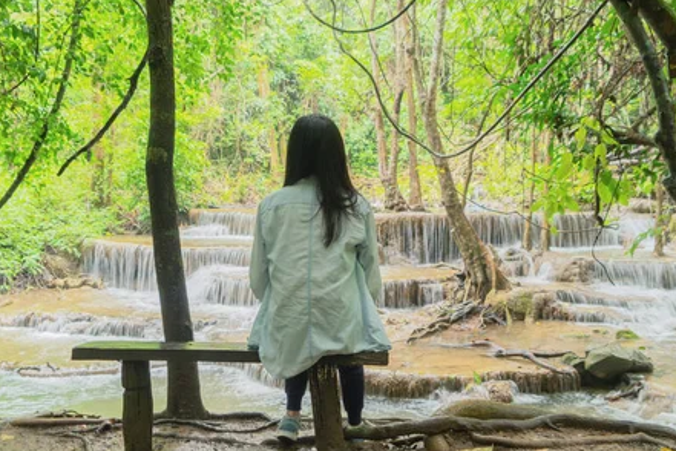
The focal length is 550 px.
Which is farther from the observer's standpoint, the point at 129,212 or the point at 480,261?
the point at 129,212

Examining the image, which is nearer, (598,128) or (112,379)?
(598,128)

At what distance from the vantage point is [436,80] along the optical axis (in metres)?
8.69

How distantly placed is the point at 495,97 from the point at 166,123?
2234 mm

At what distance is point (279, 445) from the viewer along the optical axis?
2908 mm

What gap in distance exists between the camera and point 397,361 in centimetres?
728

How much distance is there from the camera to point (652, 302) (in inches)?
390

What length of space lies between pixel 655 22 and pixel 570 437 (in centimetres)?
212

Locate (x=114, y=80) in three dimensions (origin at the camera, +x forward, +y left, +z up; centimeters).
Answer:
(547, 226, 146)

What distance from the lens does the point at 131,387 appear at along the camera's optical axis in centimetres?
265

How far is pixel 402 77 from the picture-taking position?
1463 cm

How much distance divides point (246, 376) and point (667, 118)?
6.50 m

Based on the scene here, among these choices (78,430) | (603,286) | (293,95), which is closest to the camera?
(78,430)

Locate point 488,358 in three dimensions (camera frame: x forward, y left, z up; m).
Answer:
(7.31, -1.98, -1.75)

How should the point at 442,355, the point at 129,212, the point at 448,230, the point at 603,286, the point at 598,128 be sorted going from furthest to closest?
the point at 129,212, the point at 448,230, the point at 603,286, the point at 442,355, the point at 598,128

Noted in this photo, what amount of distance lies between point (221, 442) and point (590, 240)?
14.3 meters

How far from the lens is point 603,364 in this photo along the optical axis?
6756 mm

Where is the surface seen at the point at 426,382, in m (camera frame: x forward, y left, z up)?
(6.52, -1.05, -1.86)

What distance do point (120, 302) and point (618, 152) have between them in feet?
34.2

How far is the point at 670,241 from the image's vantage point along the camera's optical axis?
1476 cm

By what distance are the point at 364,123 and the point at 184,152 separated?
446 inches

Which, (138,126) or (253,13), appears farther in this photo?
(138,126)

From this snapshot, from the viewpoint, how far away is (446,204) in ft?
30.3
